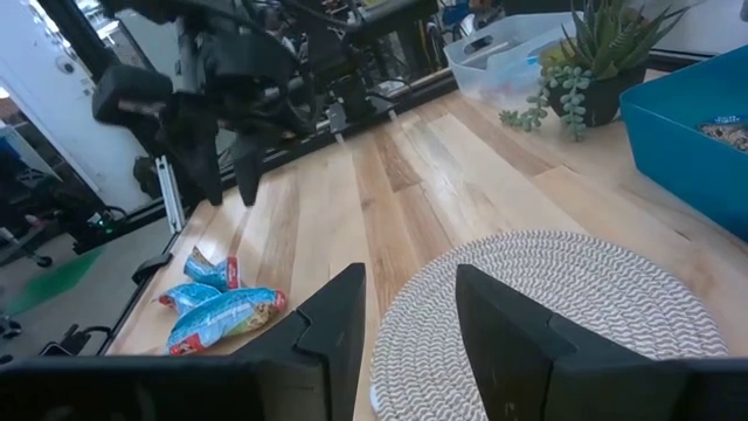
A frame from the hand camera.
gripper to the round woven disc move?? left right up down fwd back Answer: right by 12.9 cm; down by 7.0 cm; forward by 11.6 cm
